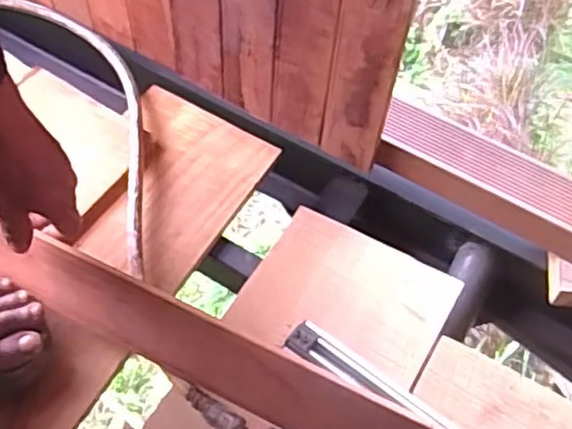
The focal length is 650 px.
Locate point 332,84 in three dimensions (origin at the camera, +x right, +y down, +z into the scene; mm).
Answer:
(47, -133, 663)

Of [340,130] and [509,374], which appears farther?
[340,130]

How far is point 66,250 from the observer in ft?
1.94

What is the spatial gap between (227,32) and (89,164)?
214 millimetres

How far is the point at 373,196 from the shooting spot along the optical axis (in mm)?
837

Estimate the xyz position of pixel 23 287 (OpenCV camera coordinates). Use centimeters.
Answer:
(-24.4, 6.8, 60.6)

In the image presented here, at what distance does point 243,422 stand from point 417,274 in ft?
0.80

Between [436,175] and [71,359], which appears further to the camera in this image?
[436,175]

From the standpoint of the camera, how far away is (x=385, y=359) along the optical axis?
621 millimetres

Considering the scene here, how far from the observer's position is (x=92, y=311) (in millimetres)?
589

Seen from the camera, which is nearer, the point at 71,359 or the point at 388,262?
the point at 71,359

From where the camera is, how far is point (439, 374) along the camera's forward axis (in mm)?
612

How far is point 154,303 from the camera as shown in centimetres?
56.3

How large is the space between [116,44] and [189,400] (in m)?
0.48

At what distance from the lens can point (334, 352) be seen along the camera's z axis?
0.60m

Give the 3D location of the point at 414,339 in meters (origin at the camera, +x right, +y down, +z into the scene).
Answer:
(0.128, 0.124, 0.633)

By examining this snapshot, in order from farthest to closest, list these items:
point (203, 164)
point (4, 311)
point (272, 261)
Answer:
point (203, 164)
point (272, 261)
point (4, 311)

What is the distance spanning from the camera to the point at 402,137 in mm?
705

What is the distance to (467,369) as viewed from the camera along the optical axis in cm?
61.7

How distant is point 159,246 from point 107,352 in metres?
0.13

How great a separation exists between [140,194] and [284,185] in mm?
285

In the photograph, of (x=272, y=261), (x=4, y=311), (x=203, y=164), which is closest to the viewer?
(x=4, y=311)

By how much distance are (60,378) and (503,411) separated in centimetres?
40.9
